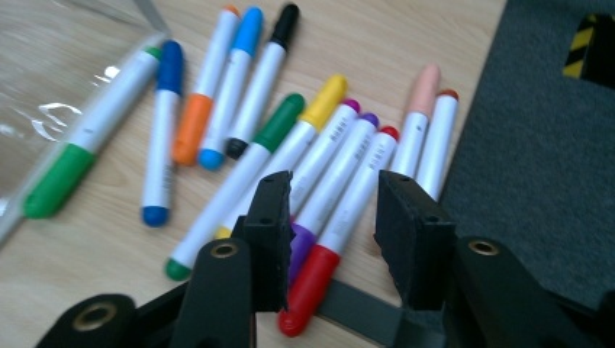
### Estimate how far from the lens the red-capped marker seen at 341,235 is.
0.175 m

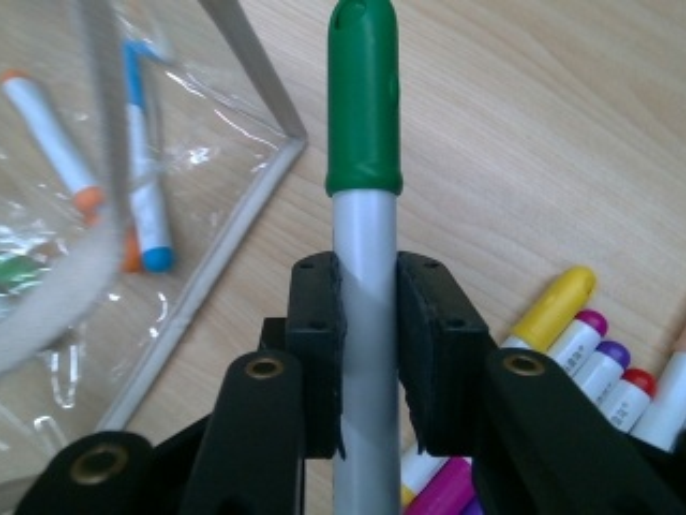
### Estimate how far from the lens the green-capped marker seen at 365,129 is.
0.109 m

